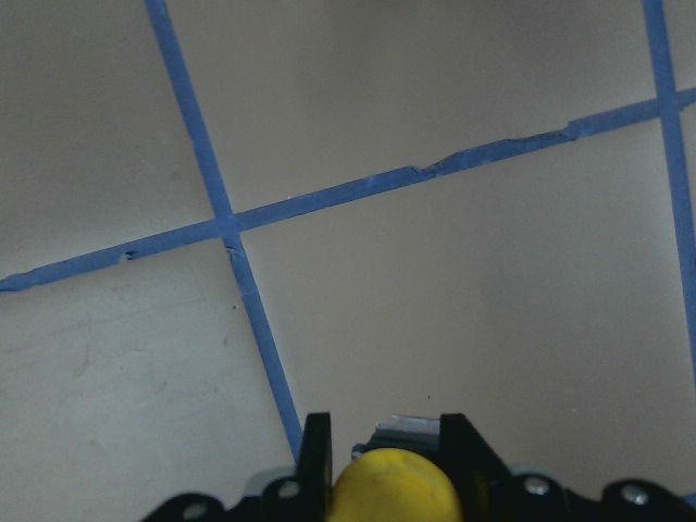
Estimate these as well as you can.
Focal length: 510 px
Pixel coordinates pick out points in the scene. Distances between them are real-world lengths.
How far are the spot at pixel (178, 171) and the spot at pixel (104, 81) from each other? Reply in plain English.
The distance from the spot at pixel (178, 171) to the spot at pixel (104, 81) is 2.3 inches.
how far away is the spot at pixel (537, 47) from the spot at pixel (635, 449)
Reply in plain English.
A straight line from the spot at pixel (635, 449) to the spot at pixel (537, 47) would be 9.4 inches long.
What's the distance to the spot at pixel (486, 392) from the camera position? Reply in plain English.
From the look of it, the spot at pixel (486, 392) is 11.6 inches from the camera.
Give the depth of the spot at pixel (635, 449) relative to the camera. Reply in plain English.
In this image, the depth of the spot at pixel (635, 449) is roughly 11.9 inches.
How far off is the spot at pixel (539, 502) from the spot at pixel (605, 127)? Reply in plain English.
In the real scene, the spot at pixel (605, 127) and the spot at pixel (539, 502) are separated by 8.5 inches, point to point.
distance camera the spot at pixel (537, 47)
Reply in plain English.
The distance between the lens and the spot at pixel (537, 47) is 10.0 inches.
